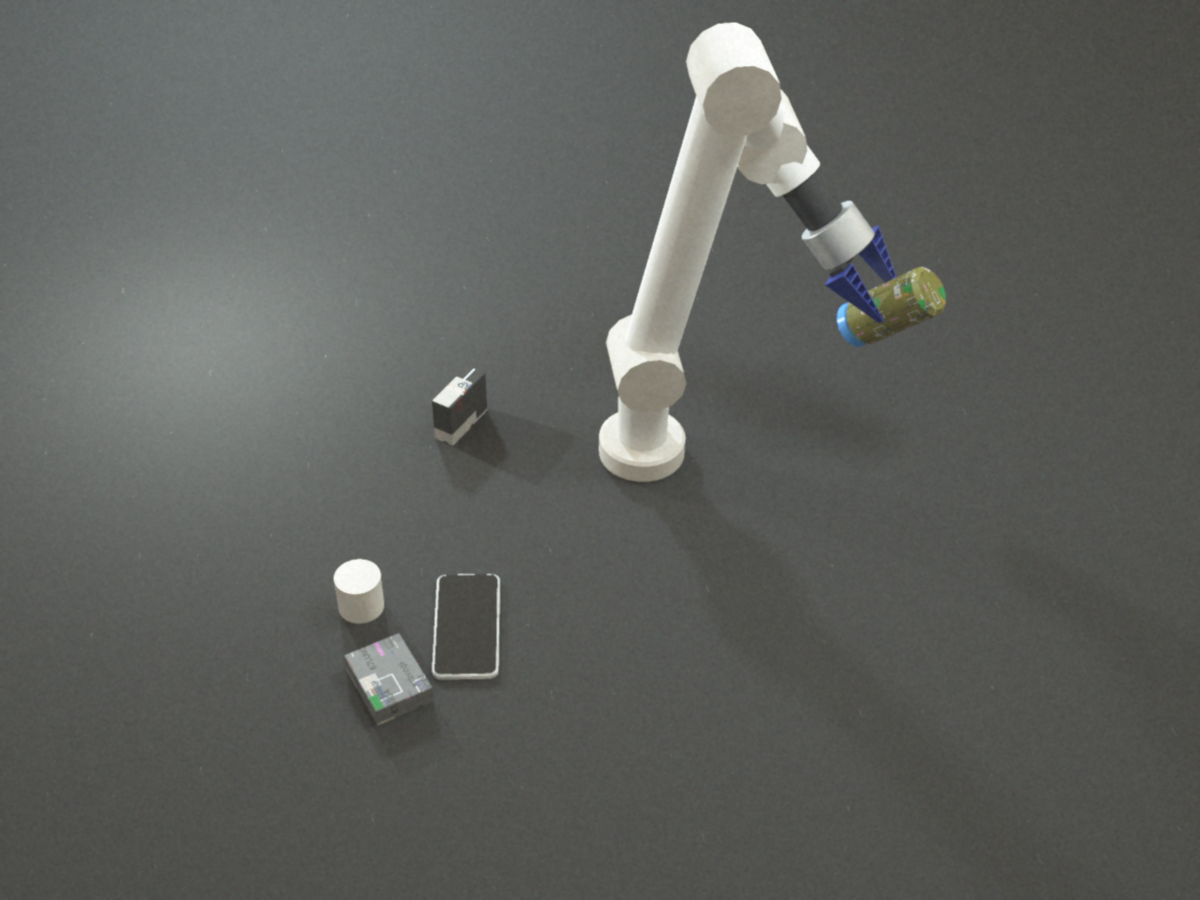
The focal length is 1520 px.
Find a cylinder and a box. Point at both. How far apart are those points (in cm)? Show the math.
Cylinder: pixel (359, 591), depth ~ 175.0 cm
Box: pixel (388, 679), depth ~ 169.1 cm
Offset in the image plane ~ 10.1 cm
Depth offset = 175.0 - 169.1 = 5.9 cm
Straight-line distance = sqrt(offset in the image plane**2 + depth offset**2) = sqrt(10.1**2 + 5.9**2) = 11.7 cm
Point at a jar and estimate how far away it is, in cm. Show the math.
Location: (894, 307)
Edges: (840, 331), (941, 285)
Size in the image = sqrt((941 - 840)**2 + (331 - 285)**2) = 111 px
True size ~ 13.7 cm
Depth = focal length * true size / size in the image = 1520 * 13.7 / 111 = 187.6 cm
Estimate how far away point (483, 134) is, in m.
2.564
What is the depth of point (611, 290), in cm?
225.6
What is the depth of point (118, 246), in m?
2.318
